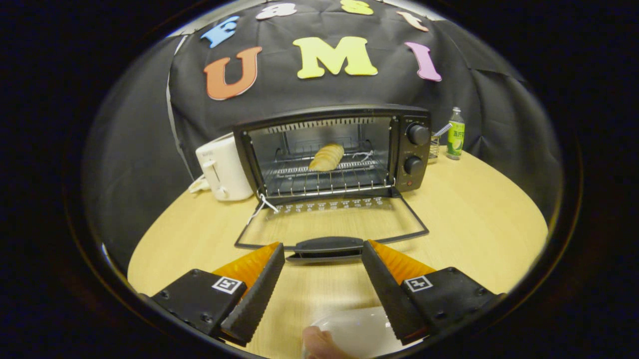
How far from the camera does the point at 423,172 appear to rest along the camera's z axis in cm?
25.7

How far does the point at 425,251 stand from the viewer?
0.174 metres

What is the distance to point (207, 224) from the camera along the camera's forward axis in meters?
0.277

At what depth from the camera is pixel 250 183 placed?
0.873 ft

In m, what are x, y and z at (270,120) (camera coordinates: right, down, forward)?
(-0.073, -0.104, 0.203)

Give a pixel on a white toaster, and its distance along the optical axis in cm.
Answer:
[222,169], 28.7 cm

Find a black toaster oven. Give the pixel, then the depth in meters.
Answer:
(319, 115), 0.203 meters

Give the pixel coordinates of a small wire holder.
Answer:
[434, 144]

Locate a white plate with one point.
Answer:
[357,331]

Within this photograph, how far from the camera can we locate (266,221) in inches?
10.93

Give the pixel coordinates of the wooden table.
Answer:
(474,219)

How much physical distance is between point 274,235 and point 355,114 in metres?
0.241

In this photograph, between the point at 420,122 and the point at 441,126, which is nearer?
the point at 420,122

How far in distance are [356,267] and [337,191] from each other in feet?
0.486

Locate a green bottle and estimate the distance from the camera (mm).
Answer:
[455,133], 364 mm

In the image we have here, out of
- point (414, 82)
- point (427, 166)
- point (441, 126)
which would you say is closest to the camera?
point (427, 166)

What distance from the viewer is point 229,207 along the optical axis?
0.330 meters

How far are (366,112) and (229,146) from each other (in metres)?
0.251

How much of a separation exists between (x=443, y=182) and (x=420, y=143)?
0.587 feet

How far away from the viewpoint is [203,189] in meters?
0.404

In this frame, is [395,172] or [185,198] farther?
[185,198]

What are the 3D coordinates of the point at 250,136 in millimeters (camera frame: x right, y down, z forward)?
(-112, -87, 225)

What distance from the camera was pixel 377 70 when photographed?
1.586 ft
